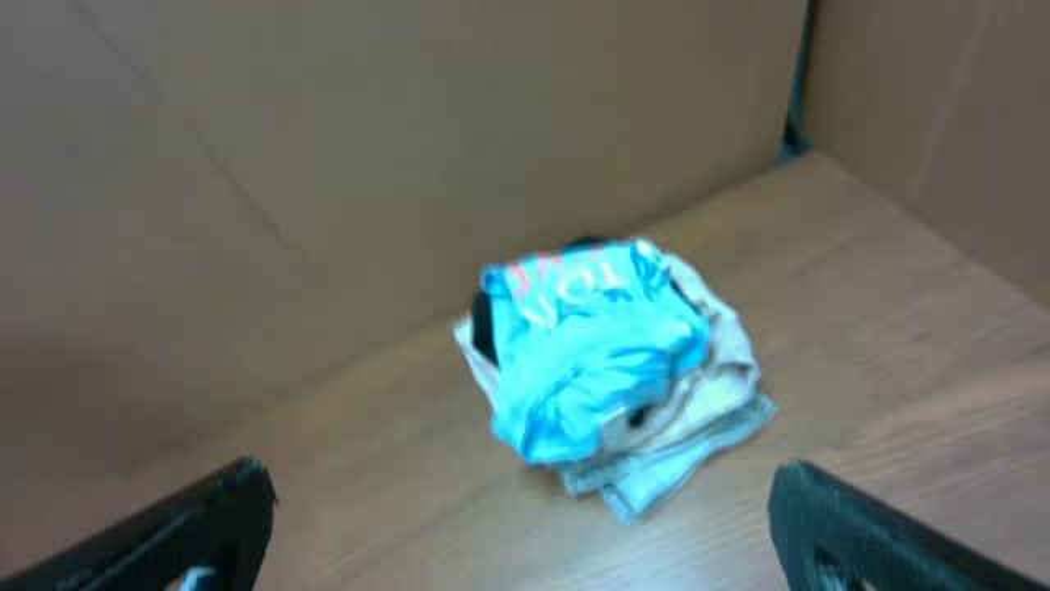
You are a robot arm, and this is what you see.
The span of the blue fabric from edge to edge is 8.0 inches.
